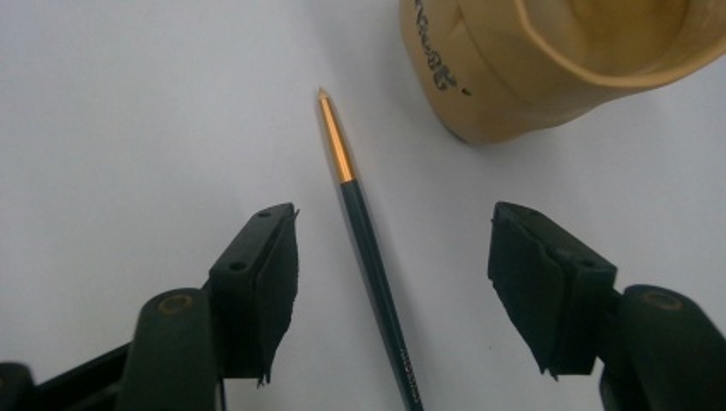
Seen from the camera, the brush located at (370, 238) lies at a depth of 15.4 centimeters.
Between the surface at (166, 170) and the pot located at (548, 69), the nearer to the camera turns out to be the pot located at (548, 69).
Seen from the camera, the surface at (321, 204) lies at a depth of 15.8 centimeters.
Seen from the camera, the surface at (271, 194) lies at a depth of 15.6 centimeters.
Looking at the surface at (226, 293) and the surface at (233, 225), the one further back is the surface at (233, 225).
The actual distance between the surface at (226, 293) and the pot located at (548, 69) is close to 8.6 centimeters.
The surface at (286, 105) lies at roughly 15.7 centimeters from the camera.
Seen from the camera, the surface at (463, 244) lies at a depth of 16.2 centimeters.
